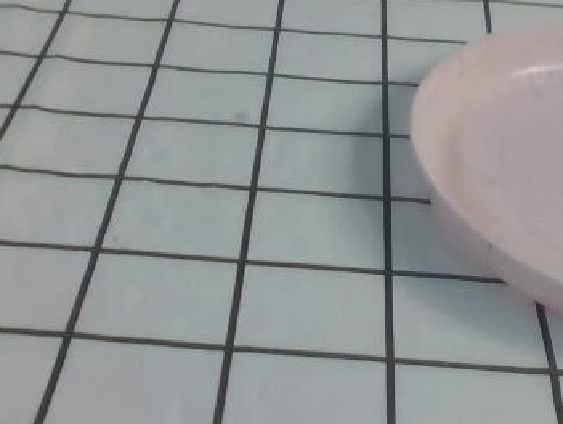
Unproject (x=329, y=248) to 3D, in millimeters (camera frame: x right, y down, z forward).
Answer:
(16, 12, 316)

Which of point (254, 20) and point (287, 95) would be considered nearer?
point (287, 95)

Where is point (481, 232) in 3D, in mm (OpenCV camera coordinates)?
(61, 6, 294)

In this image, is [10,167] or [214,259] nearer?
[214,259]

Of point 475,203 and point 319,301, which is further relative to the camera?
point 475,203

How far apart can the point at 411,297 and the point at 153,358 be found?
0.082 m

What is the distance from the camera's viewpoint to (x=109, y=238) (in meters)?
0.316

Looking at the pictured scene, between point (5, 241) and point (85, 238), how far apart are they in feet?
0.083

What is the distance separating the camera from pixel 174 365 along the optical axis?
27.4 centimetres

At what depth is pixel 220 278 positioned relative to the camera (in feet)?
0.993

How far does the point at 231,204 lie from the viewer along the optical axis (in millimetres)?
332

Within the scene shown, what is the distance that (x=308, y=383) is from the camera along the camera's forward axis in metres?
0.270

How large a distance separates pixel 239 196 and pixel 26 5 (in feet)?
0.544

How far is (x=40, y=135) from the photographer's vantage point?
36.1 centimetres

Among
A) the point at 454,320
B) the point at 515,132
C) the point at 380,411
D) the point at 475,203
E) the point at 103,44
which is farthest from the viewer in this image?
the point at 103,44

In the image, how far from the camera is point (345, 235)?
0.321 metres

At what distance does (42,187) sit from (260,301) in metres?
0.094

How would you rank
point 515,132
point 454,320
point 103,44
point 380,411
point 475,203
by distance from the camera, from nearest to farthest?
point 380,411
point 454,320
point 475,203
point 515,132
point 103,44

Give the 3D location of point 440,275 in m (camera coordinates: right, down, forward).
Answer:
(0.051, 0.020, 0.307)

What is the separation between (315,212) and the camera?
12.98 inches

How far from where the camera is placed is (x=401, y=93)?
0.392m

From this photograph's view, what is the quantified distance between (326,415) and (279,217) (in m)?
0.086

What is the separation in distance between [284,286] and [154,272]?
0.041m
